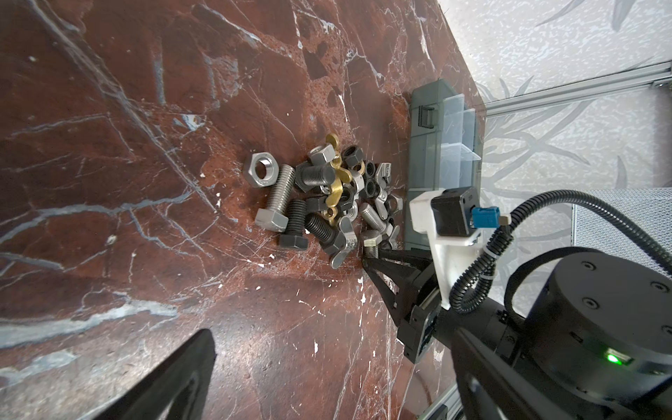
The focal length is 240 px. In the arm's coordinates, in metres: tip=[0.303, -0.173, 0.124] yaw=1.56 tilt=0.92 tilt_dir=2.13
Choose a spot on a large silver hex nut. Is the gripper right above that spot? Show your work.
Large silver hex nut: pixel (264, 156)
Where the gripper would land: (220, 281)
Gap right in the image ~ 0.028 m
Gap up in the image ~ 0.086 m
Image right, in the arm's axes = (cos(yaw), sin(yaw)) = (cos(1.56), sin(1.56)) = (0.011, 1.000)
Image up, in the arm's axes = (-sin(yaw), cos(yaw)) = (-1.000, 0.011)
Move = gap right * image right + gap up * image up = 0.028 * (0.011, 1.000) + 0.086 * (-1.000, 0.011) = (-0.086, 0.029) m
Target = tip + move = (0.303, -0.173) + (-0.086, 0.029) = (0.217, -0.144) m
Length of the move = sqrt((-0.086)**2 + 0.029**2) = 0.091 m
Lined up (within 0.02 m)? 0.091 >= 0.02, so no
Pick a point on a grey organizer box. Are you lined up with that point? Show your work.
Grey organizer box: pixel (451, 155)
Where the gripper would land: (220, 281)
Gap right in the image ~ 0.340 m
Gap up in the image ~ 0.125 m
Image right, in the arm's axes = (cos(yaw), sin(yaw)) = (cos(1.56), sin(1.56)) = (0.011, 1.000)
Image up, in the arm's axes = (-sin(yaw), cos(yaw)) = (-1.000, 0.011)
Move = gap right * image right + gap up * image up = 0.340 * (0.011, 1.000) + 0.125 * (-1.000, 0.011) = (-0.121, 0.341) m
Target = tip + move = (0.303, -0.173) + (-0.121, 0.341) = (0.182, 0.168) m
Length of the move = sqrt((-0.121)**2 + 0.341**2) = 0.362 m
Lined up (within 0.02 m)? 0.362 >= 0.02, so no
